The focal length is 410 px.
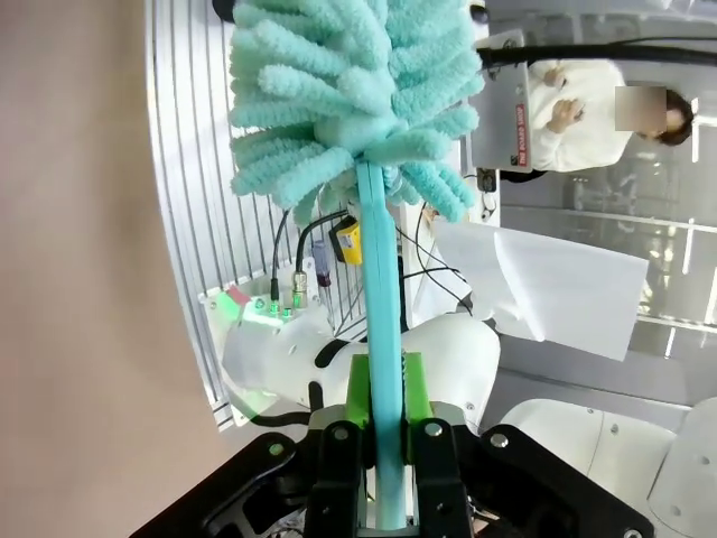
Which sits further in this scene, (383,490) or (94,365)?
(94,365)

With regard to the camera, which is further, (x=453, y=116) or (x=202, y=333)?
(x=202, y=333)

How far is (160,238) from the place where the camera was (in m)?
0.38

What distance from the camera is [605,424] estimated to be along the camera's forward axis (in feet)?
1.13

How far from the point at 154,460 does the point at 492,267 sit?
23.53 inches

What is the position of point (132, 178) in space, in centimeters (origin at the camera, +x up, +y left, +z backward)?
(9.3, 21.9, -34.2)

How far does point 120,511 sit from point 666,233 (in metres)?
2.85

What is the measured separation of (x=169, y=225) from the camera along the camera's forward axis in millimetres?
521

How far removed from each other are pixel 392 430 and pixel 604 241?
9.149 ft

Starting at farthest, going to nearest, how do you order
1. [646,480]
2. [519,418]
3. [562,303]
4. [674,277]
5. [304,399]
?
[674,277] > [562,303] > [304,399] > [519,418] > [646,480]

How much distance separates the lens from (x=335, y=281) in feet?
2.65

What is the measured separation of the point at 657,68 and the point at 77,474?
114.45 inches

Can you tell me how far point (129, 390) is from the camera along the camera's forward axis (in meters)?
0.36

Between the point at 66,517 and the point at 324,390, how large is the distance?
360mm

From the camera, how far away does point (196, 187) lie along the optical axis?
546mm

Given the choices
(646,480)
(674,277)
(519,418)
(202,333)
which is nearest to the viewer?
(646,480)

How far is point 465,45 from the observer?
0.342ft

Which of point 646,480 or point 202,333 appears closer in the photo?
point 646,480

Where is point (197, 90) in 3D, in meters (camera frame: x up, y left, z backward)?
(0.269, 0.236, -0.517)

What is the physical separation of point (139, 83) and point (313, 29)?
1.090 feet

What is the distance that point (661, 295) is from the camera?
85.65 inches

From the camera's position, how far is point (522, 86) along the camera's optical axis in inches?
31.69

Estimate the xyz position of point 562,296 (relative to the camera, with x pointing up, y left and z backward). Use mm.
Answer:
(-39, -383, -704)
